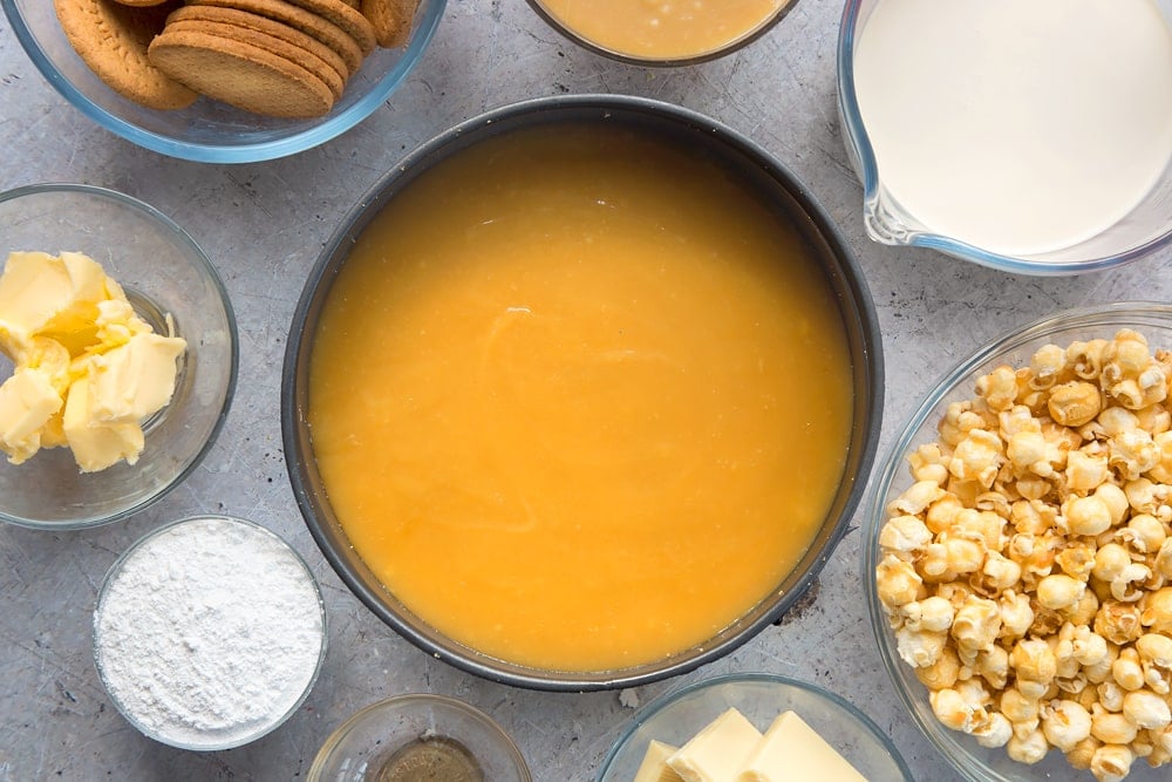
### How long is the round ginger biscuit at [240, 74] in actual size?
It comes to about 0.068 m.

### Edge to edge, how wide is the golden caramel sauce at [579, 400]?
roughly 0.203 m

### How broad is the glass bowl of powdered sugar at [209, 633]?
Somewhere near 0.088 m.

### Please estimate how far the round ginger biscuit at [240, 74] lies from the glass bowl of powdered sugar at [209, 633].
The distance is about 0.208 m.

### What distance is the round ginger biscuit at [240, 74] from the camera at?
0.570 m, roughly.

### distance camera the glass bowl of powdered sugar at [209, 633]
0.604 m.

